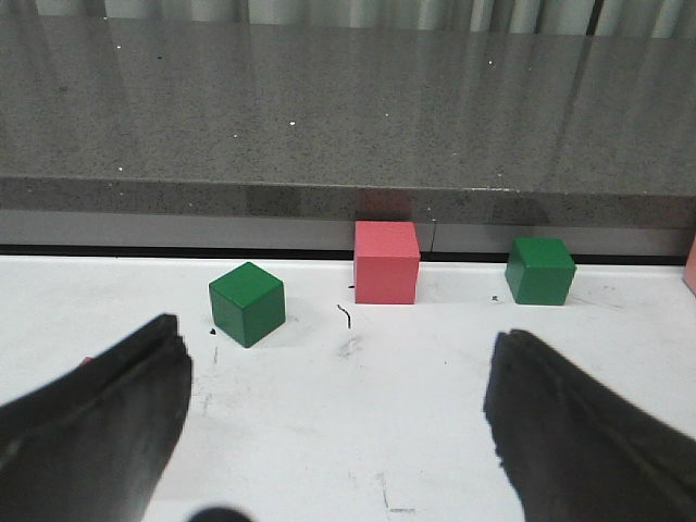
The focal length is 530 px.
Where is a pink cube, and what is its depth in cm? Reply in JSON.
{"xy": [387, 255], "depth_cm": 49.7}
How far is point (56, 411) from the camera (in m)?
0.07
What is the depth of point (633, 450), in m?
0.07
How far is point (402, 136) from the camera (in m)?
0.63
